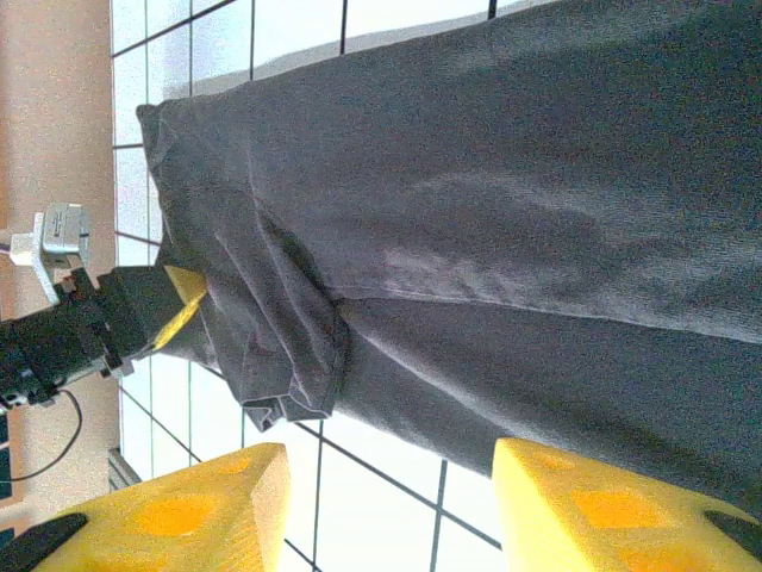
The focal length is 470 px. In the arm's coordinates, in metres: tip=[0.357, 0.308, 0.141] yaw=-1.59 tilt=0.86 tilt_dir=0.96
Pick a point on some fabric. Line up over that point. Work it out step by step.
Fabric: pixel (469, 237)
Spot straight below the gripper: (612, 370)
Error right in the picture ~ -0.054 m
Error up in the picture ~ 0.054 m
Picture right, in the arm's axes = (cos(yaw), sin(yaw)) = (cos(-1.59), sin(-1.59)) = (-0.019, -1.000)
Picture up, in the arm's axes = (-sin(yaw), cos(yaw)) = (1.000, -0.019)
Move = error right * picture right + error up * picture up = -0.054 * (-0.019, -1.000) + 0.054 * (1.000, -0.019) = (0.055, 0.053) m
Target = tip + move = (0.357, 0.308) + (0.055, 0.053) = (0.412, 0.361) m
Distance to move = sqrt(0.055**2 + 0.053**2) = 0.076 m
Lined up already (within 0.02 m)? 0.076 >= 0.02, so no
